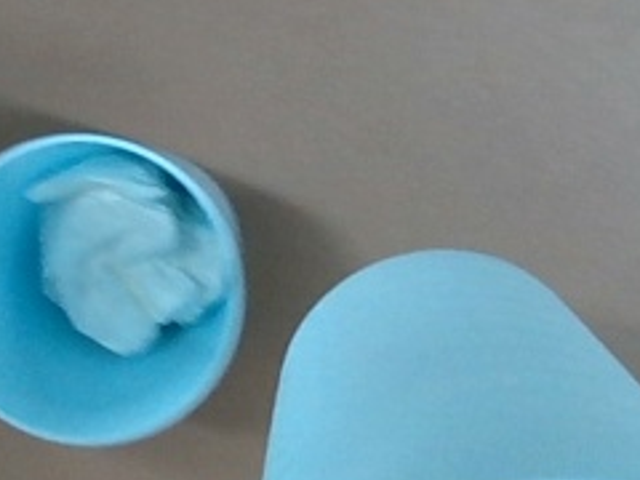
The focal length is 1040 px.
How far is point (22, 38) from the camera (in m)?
0.325
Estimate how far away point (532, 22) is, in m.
0.320
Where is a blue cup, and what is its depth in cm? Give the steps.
Position in the image: (38, 374)
Edge pixels: (85, 134), (85, 444)
Apparent span = 444 - 134 = 310 px
Physical span ≈ 8.3 cm
Depth = focal length × physical span / apparent span = 1040 × 8.3 / 310 = 27.8 cm
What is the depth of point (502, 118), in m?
0.323
